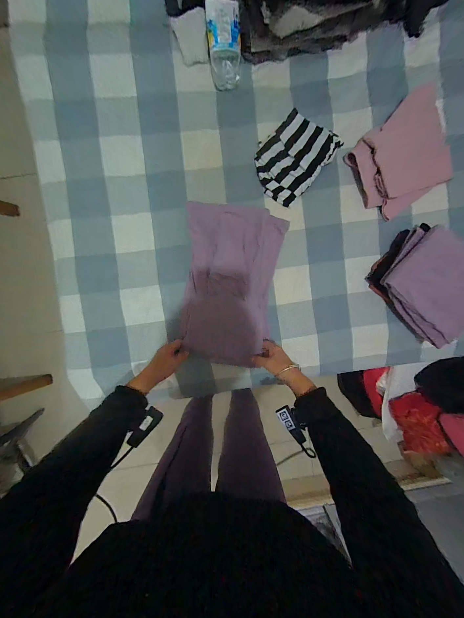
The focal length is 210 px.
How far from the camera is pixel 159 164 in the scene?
1.770 ft

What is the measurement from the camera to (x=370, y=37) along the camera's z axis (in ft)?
1.796

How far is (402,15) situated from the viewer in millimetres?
528

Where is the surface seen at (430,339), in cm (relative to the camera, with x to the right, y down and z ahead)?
(50.7, 7.9, 52.8)

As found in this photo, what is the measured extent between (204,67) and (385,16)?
48.0 centimetres

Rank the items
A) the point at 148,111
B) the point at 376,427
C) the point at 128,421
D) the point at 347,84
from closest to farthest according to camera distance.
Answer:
the point at 128,421 < the point at 148,111 < the point at 347,84 < the point at 376,427

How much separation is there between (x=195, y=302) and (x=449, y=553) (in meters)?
1.564

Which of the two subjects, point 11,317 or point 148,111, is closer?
point 148,111

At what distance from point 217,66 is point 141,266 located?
1.751ft

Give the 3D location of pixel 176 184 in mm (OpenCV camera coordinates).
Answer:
(-147, -329, 548)

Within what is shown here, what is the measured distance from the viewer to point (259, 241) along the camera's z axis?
0.535 metres

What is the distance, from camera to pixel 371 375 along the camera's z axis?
803mm

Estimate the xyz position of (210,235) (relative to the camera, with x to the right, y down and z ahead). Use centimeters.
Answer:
(-5.4, -18.6, 52.1)

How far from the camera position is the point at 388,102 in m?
0.553

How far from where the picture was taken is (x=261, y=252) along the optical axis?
54.2cm

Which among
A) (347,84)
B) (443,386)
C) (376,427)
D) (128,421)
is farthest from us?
(376,427)

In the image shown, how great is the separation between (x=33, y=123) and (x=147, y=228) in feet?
1.315

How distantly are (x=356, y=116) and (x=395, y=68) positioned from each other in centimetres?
13.8

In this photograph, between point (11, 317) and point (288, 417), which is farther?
point (11, 317)

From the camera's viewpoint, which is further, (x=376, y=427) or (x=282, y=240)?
(x=376, y=427)

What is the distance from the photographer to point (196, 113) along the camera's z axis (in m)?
0.545

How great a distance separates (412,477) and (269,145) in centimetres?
157.1

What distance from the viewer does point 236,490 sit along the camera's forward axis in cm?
51.6
